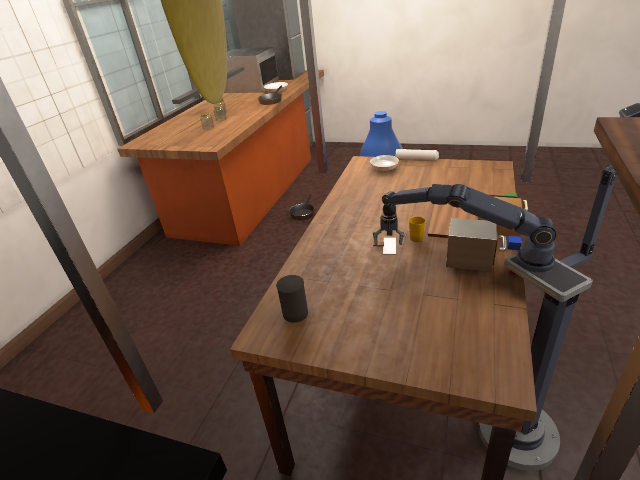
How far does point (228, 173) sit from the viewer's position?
3421mm

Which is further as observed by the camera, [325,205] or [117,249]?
[117,249]

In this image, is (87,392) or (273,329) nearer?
(273,329)

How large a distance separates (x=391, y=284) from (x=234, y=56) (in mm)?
3565

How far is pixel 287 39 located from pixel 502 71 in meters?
2.362

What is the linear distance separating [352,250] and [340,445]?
3.276 ft

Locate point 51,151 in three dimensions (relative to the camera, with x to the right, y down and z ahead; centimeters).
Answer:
(-192.9, -63.6, 299.7)

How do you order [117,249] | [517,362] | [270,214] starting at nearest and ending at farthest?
[517,362], [117,249], [270,214]

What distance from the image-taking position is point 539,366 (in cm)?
169.1

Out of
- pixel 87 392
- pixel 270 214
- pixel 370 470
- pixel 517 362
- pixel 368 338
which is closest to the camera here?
pixel 517 362

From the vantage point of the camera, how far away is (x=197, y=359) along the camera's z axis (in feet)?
8.744

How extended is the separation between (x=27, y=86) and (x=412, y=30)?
3.687 meters

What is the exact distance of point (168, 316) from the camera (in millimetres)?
3035

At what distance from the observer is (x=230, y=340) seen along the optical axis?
2774mm

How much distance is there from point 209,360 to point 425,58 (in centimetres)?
394.5

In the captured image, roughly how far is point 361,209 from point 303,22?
42.69 inches

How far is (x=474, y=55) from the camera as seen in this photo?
451.5 centimetres

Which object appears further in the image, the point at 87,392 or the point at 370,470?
the point at 87,392

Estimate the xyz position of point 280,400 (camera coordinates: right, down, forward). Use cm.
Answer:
(-22.2, 90.4, 235.0)

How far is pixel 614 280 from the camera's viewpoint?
2871 mm

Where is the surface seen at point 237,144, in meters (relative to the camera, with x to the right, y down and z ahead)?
(-0.668, -0.773, 3.377)

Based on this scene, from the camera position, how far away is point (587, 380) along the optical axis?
2256mm

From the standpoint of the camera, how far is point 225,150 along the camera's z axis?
322.0cm
